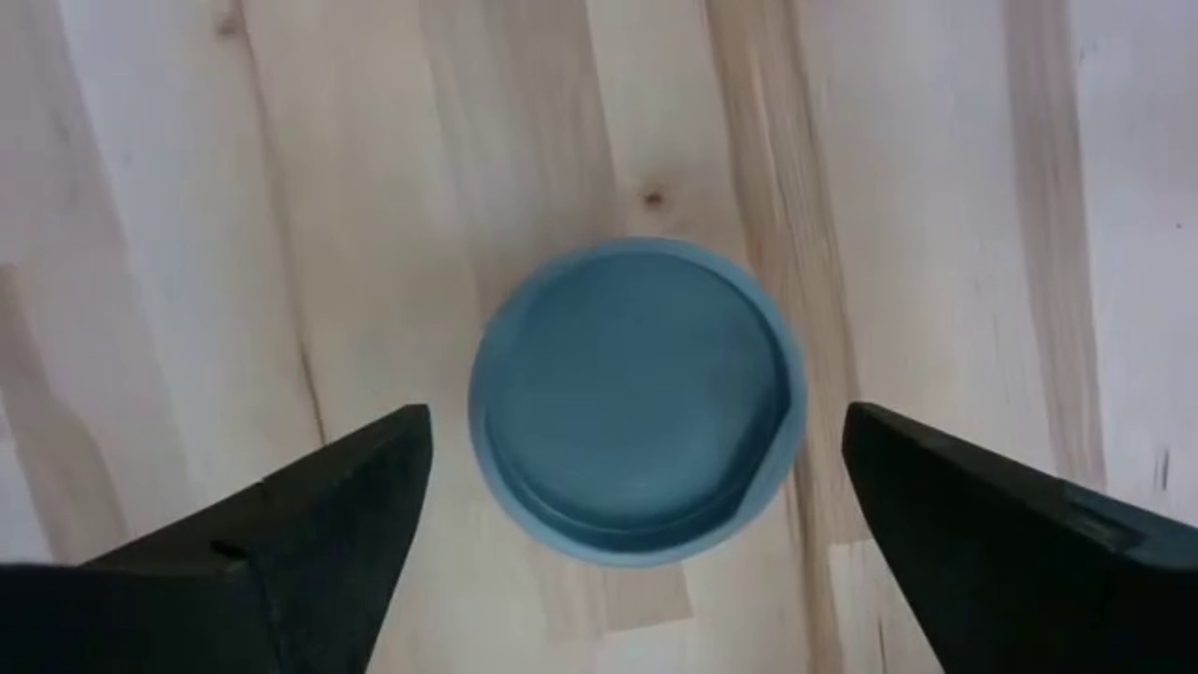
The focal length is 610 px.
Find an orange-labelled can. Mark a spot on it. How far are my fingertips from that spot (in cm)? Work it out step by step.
Where the fingertips would meet: at (653, 441), depth: about 10.9 cm
Orange-labelled can: at (637, 397), depth: about 11.6 cm
Forward = object depth - fingertip depth = 11.6 - 10.9 = 0.7 cm
Right of the fingertips: about -0.2 cm
Down from the fingertips: about -0.7 cm
Straight-line distance = sqrt(forward^2 + right^2 + down^2) = sqrt(0.7^2 + (-0.2)^2 + (-0.7)^2) = 1.0 cm
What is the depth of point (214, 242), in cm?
16.8
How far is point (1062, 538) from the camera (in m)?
0.064
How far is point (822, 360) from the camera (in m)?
0.173
